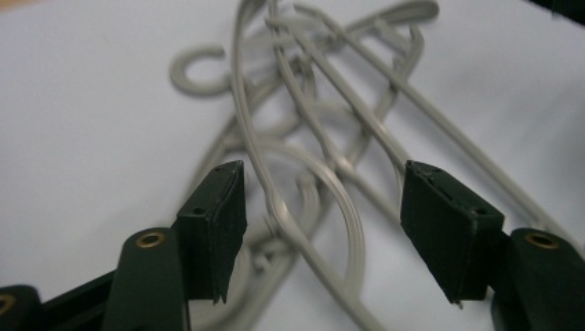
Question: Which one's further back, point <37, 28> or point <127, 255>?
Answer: point <37, 28>

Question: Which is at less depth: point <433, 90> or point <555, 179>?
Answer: point <555, 179>

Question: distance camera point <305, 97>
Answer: 0.277 m

